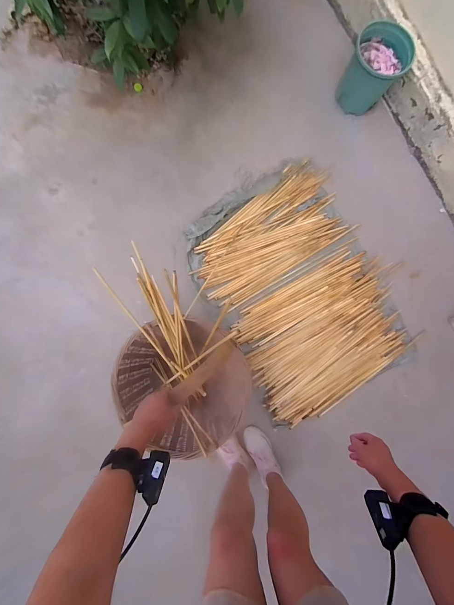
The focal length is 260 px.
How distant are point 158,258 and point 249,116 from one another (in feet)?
2.676

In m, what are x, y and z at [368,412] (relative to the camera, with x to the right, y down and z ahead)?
(0.653, 0.511, 1.220)

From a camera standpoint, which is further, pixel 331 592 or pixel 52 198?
pixel 52 198

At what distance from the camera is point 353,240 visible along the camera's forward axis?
1.140 m

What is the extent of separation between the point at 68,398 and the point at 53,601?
2.982 ft

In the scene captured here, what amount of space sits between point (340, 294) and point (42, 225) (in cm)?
123.4

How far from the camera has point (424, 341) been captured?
1.129 meters

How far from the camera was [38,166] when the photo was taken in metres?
1.057

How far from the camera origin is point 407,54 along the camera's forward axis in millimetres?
1009

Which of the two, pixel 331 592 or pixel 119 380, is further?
pixel 119 380

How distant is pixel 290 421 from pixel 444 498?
78.3cm

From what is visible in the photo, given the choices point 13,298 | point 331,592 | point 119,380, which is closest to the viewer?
point 331,592

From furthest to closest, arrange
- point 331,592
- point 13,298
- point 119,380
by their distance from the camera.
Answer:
point 13,298, point 119,380, point 331,592

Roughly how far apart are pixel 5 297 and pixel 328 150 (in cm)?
151.8

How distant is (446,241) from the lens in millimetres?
1148

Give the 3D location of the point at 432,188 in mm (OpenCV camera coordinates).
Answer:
(910, -506, 1168)

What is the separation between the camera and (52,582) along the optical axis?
26.3 centimetres

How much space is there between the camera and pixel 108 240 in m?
1.074

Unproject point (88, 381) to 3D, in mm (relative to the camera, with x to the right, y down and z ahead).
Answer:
(-547, 311, 1050)

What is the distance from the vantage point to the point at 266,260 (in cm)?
110.9

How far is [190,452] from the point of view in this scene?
80.2 cm

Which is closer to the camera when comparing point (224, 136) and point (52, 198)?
point (52, 198)

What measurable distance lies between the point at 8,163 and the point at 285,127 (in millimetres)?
1198
